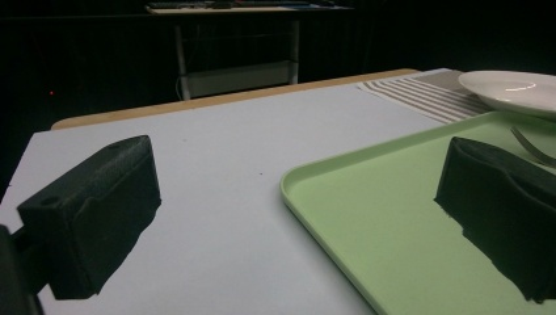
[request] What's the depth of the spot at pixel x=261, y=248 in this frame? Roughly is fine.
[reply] Around 21cm.
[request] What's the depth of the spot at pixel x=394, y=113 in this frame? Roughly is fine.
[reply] Around 44cm.
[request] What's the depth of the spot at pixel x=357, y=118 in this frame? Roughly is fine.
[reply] Around 42cm.
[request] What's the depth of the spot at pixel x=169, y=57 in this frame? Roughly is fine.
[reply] Around 164cm.
